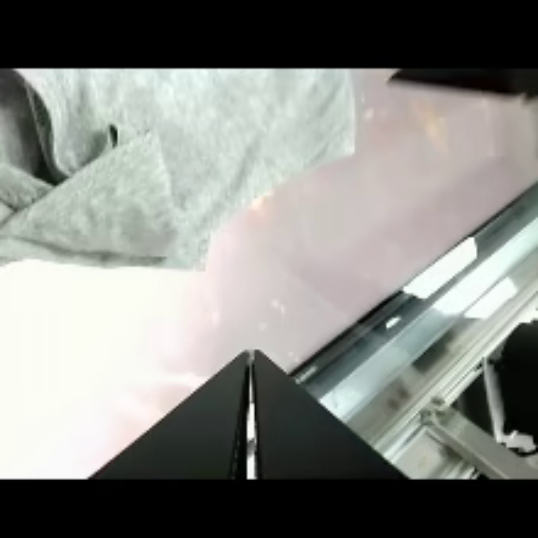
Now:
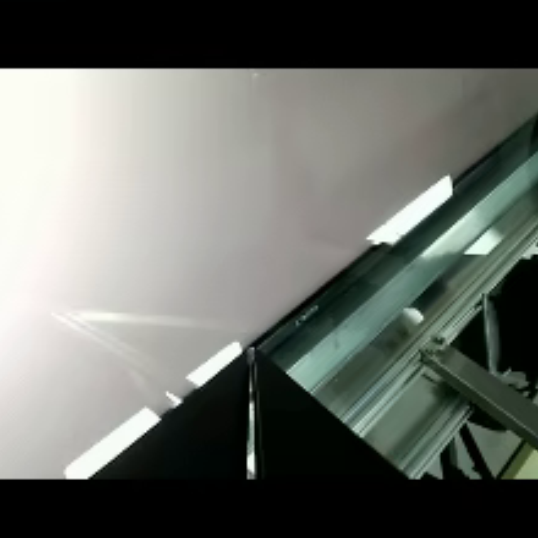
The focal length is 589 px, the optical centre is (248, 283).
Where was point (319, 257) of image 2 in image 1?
[318, 319]
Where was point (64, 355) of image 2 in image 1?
[72, 407]
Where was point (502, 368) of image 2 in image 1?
[507, 430]
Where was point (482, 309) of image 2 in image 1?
[483, 372]
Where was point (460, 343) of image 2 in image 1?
[463, 405]
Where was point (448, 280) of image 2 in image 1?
[449, 342]
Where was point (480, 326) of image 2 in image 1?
[482, 389]
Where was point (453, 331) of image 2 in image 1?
[453, 393]
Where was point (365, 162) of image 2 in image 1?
[362, 230]
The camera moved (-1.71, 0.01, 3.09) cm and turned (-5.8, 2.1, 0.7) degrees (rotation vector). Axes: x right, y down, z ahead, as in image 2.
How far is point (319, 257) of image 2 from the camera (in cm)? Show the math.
In image 1: (318, 319)
Lens distortion: small
With the camera's turn undone = (318, 319) rotated by (5.8, -2.1, -0.7) degrees = (296, 259)
Shift in x = 296 − 319 = -23 px
Pixels from centre = 296 − 248 = 48 px
Depth = (focal length × move right − pixels from centre × move ahead) / shift = (589 × (-1.71) − 48 × 3.09) / (-23) = (-1007.19 − 148.32) / (-23) = -1155.51 / (-23) = 50.2 cm
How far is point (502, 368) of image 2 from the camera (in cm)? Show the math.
In image 1: (507, 430)
Lens distortion: small
With the camera's turn undone = (507, 430) rotated by (5.8, -2.1, -0.7) degrees = (478, 363)
Shift in x = 478 − 502 = -24 px
Pixels from centre = 478 − 248 = 230 px
Depth = (focal length × move right − pixels from centre × move ahead) / shift = (589 × (-1.71) − 230 × 3.09) / (-24) = (-1007.19 − 710.7) / (-24) = -1717.89 / (-24) = 71.6 cm
